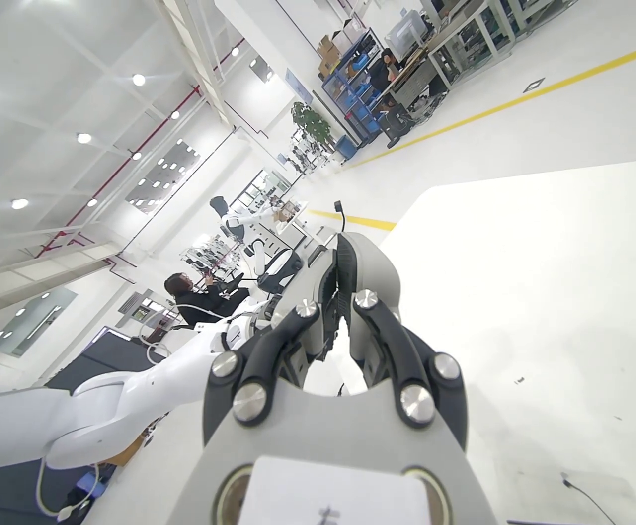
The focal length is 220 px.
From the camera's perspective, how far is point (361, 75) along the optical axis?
13.261 ft

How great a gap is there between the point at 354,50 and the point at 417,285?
4.918 m

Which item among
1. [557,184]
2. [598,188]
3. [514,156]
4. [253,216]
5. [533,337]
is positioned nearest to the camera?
[533,337]

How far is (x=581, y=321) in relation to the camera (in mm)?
271

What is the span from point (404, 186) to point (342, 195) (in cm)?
158.8

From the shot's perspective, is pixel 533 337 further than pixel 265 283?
No

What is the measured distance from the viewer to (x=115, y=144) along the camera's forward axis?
16.337ft

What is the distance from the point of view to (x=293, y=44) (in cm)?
394.2

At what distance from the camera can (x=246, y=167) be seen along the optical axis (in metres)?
6.253

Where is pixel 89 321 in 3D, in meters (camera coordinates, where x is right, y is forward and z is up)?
(-5.618, 5.009, -1.730)

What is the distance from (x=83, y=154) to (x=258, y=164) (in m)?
3.483

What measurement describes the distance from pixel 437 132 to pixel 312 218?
2413 mm

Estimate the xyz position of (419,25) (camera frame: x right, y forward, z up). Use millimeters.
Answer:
(1228, 3320, 3302)

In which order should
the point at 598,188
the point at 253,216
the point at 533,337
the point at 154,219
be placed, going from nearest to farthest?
the point at 533,337 < the point at 598,188 < the point at 253,216 < the point at 154,219

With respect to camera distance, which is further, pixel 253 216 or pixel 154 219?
pixel 154 219

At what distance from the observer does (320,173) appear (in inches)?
230.28

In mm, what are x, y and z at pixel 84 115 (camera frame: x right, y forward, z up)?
(-4657, 4063, 2394)

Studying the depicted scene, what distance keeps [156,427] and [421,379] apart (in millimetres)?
4638

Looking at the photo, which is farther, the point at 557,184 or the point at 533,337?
the point at 557,184

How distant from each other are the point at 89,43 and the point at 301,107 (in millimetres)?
3378

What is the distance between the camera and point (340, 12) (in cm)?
410.8

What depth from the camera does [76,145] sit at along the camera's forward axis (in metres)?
4.289

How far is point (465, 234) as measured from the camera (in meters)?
0.494
